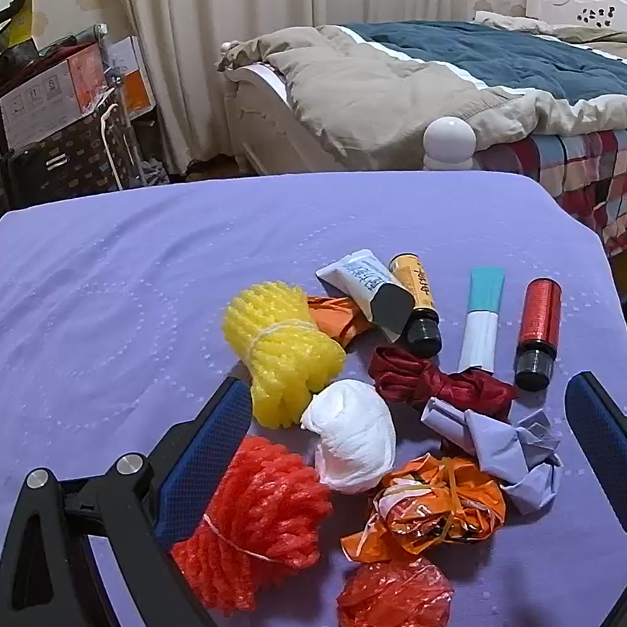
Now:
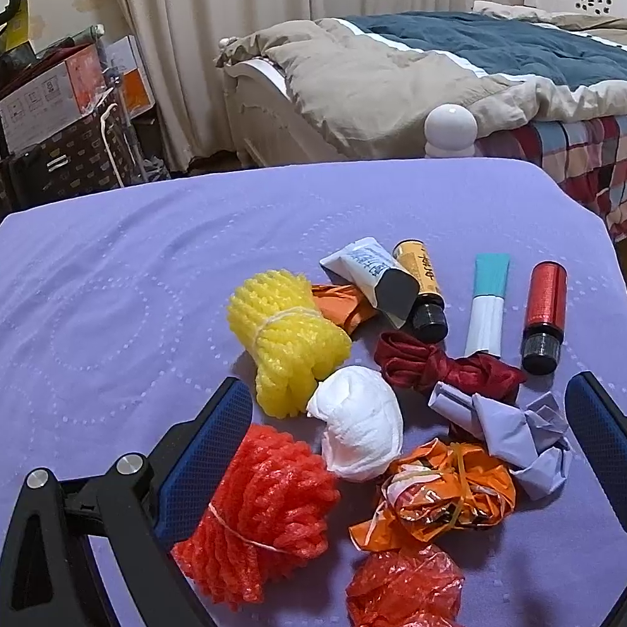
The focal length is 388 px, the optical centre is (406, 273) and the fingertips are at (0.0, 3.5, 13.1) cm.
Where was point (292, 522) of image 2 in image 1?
[285, 533]
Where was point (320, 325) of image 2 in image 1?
[314, 338]
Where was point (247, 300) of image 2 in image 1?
[243, 311]
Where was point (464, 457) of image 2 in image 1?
[456, 472]
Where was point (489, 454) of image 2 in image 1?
[480, 469]
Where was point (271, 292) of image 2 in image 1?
[267, 304]
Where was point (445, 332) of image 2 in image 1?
[439, 347]
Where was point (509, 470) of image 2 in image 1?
[499, 485]
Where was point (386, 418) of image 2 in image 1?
[379, 432]
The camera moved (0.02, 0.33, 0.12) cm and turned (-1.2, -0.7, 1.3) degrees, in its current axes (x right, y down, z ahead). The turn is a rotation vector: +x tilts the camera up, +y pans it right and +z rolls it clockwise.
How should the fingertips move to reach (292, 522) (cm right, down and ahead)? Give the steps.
In image 1: (285, 533)
Lens distortion: too large to triangulate
Depth ≈ 10.2 cm
Right of the camera ≈ -3.7 cm
Down from the camera ≈ 8.0 cm
Offset = (right, down, depth) − fingertips = (-3.7, 8.0, 10.2) − (0.0, 3.5, 13.1) = (-3.7, 4.5, -2.9) cm
If I closed now, would that point be between the fingertips? no
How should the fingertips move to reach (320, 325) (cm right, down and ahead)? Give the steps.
In image 1: (314, 338)
Lens distortion: small
Without the rotation = (314, 338) rotated by (1.2, 0.7, -1.3) degrees = (321, 332)
Shift in y = 332 − 325 = 7 px, too small to triangulate
Depth ≈ 17.3 cm
Right of the camera ≈ -4.0 cm
Down from the camera ≈ 2.4 cm
Offset = (right, down, depth) − fingertips = (-4.0, 2.4, 17.3) − (0.0, 3.5, 13.1) = (-4.0, -1.1, 4.2) cm
If I closed now, would that point be between the fingertips? no
